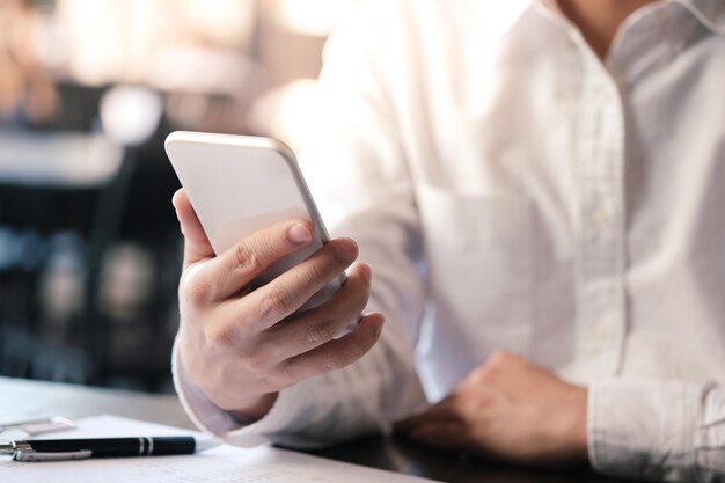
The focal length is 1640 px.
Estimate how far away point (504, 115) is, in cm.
113.4
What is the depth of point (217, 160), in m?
0.822
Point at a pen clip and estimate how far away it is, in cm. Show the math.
Location: (36, 455)
Edge pixels: (15, 452), (92, 455)
Apparent span = √((92 − 15)² + (455 − 452)²) = 77 px
Actual span ≈ 4.0 cm
Distance from the camera = focal length × actual span ÷ apparent span = 1640 × 4.0 ÷ 77 = 85.2 cm
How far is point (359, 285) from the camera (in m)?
0.855
